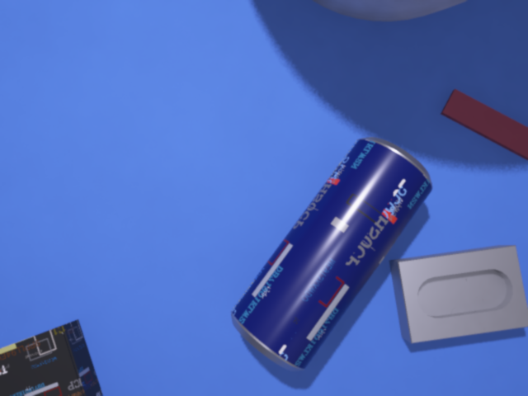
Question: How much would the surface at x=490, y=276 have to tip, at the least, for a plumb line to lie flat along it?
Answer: 90°

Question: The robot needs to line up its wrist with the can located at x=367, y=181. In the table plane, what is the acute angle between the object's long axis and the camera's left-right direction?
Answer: 53°

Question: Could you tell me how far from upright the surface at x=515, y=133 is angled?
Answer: 90°

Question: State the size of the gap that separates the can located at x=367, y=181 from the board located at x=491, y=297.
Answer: 1.1cm

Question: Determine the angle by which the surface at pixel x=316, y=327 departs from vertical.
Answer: 57°

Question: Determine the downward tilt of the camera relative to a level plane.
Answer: 84°

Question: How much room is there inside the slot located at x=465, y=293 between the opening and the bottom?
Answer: 0.7cm

